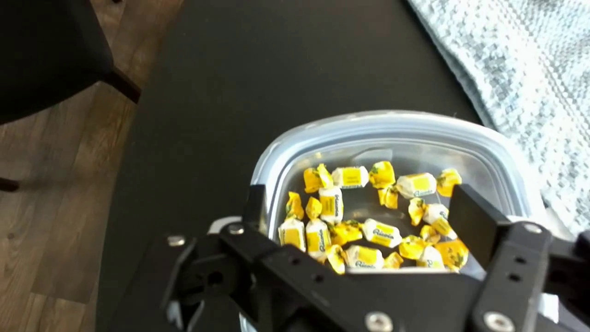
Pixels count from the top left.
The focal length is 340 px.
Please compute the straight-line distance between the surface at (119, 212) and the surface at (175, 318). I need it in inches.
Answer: 6.8 inches
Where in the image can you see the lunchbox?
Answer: (392, 120)
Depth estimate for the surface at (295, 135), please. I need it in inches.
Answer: 7.9 inches
